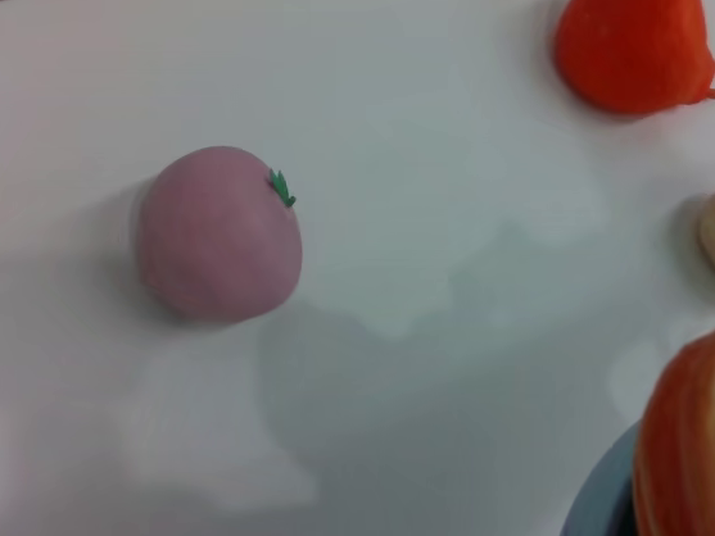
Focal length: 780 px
Operator: is the camera less than 40 cm away from the green stem located at (281, 189)
a: Yes b: No
Robot: a
Operator: What is the true 3D distance from the orange-red toy fruit located at (633, 32) to the green stem located at (281, 189)?
a: 20.3 cm b: 39.9 cm
Robot: a
Operator: Which one's nearer, the orange-red toy fruit located at (633, 32) or the spot at (39, 455)?
a: the spot at (39, 455) b: the orange-red toy fruit located at (633, 32)
Robot: a
Operator: Compute the depth of the spot at (204, 89) in camera coordinates.
a: 17.7 cm b: 33.8 cm
Robot: b
Operator: What is the distance between the camera and the spot at (512, 244)?
a: 65.4 cm b: 35.5 cm
Robot: b
Operator: Which is the closer of the two, the spot at (149, 68) or the spot at (646, 123)?
a: the spot at (149, 68) b: the spot at (646, 123)
Robot: a
